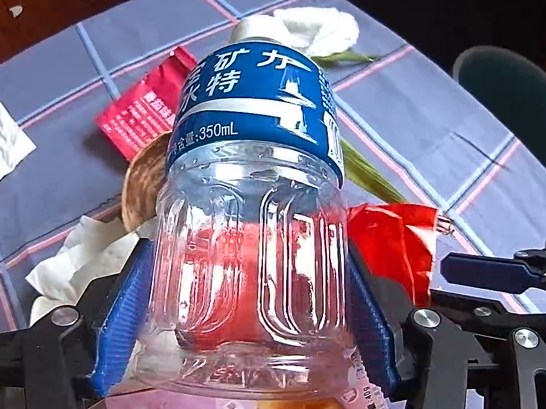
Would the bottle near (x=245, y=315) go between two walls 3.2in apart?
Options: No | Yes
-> Yes
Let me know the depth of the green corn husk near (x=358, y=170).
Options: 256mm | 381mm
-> 256mm
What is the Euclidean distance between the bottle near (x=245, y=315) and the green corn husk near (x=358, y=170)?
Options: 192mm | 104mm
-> 192mm
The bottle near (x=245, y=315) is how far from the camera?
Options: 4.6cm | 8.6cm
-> 8.6cm
